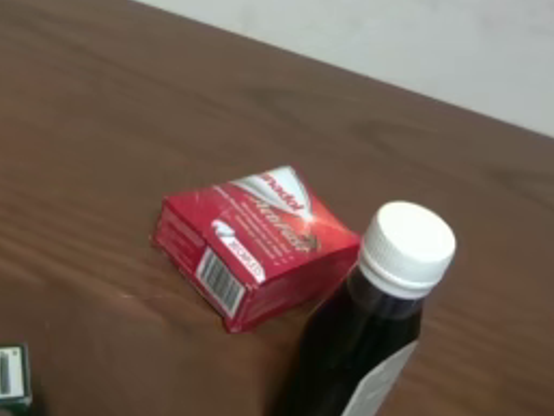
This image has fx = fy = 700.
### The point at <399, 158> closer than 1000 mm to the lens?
yes

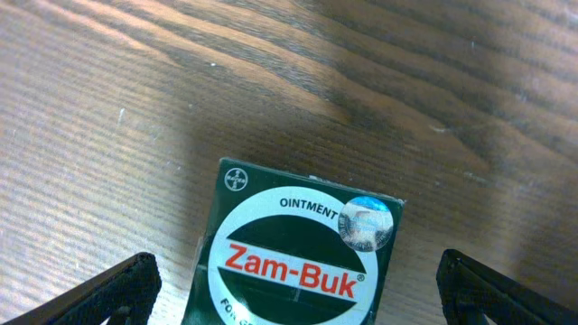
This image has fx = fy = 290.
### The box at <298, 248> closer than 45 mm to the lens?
no

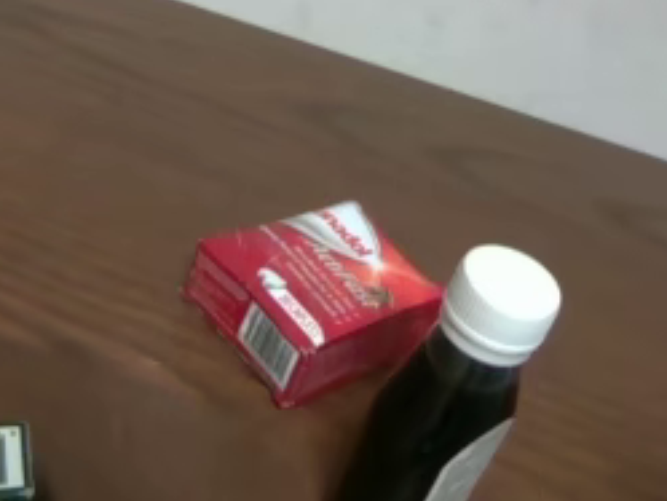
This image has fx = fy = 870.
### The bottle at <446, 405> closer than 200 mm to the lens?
no

